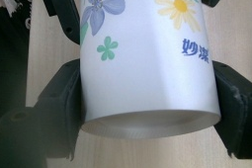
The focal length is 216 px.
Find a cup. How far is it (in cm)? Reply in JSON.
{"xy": [142, 52], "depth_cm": 6.3}
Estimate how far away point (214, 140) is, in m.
0.162
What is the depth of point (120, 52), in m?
0.064
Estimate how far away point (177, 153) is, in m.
0.163
